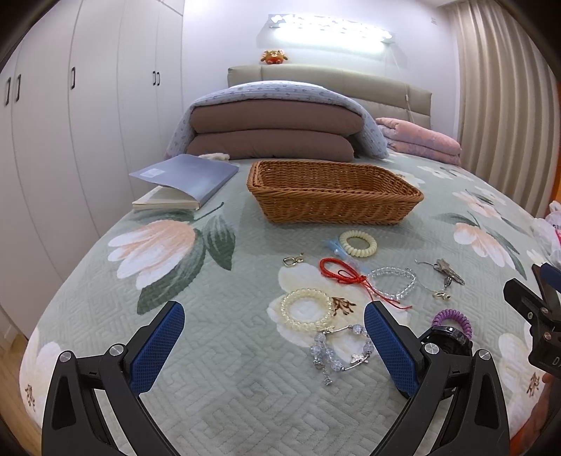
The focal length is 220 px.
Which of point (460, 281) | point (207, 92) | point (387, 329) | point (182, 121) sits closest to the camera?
point (387, 329)

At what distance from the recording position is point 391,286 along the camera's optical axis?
0.222 meters

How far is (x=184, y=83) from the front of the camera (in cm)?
155.4

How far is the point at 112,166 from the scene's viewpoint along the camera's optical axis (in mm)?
956

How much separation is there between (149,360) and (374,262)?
0.855ft

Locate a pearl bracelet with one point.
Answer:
(306,308)

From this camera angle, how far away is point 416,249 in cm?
28.1

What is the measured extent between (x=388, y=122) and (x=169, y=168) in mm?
1450

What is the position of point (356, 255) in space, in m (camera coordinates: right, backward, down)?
(0.103, -0.265, 0.020)

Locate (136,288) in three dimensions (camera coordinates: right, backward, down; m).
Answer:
(-0.165, -0.214, 0.058)

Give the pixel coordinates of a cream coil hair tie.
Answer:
[358,244]

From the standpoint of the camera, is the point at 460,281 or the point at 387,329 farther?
the point at 460,281

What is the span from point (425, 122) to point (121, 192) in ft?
8.363

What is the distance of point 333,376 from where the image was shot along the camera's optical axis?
0.468 feet

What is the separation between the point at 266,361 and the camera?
0.156 m

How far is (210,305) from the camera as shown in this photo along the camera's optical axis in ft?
0.670

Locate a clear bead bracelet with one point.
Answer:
(393,282)

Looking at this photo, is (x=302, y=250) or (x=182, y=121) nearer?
(x=302, y=250)

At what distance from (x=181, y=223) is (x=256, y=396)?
0.967 feet

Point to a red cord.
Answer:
(345, 277)

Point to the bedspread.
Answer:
(217, 395)

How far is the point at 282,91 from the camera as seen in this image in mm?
624

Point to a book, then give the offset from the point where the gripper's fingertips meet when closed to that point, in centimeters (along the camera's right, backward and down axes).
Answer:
(185, 179), offset (-19.3, -28.9, -16.4)
